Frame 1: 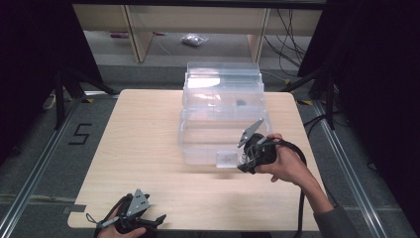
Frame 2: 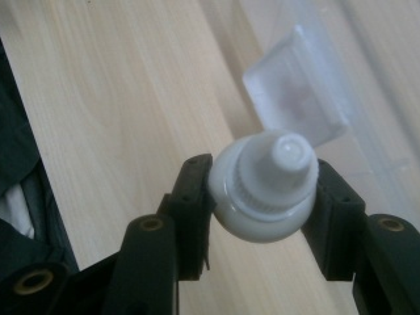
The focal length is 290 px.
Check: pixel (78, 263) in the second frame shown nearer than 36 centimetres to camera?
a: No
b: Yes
b
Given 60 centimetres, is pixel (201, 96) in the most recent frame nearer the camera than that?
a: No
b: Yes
b
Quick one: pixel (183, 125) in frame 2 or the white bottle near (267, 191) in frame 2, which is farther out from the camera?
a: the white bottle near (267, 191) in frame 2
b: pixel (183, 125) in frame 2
b
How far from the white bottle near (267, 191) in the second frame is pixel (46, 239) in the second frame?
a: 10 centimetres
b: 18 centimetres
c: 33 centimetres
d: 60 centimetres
c
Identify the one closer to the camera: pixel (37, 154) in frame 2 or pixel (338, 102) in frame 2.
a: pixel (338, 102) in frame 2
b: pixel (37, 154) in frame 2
a
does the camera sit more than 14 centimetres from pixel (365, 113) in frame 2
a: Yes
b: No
a
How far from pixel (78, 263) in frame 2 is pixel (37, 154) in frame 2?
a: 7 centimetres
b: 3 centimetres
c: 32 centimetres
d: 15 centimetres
d
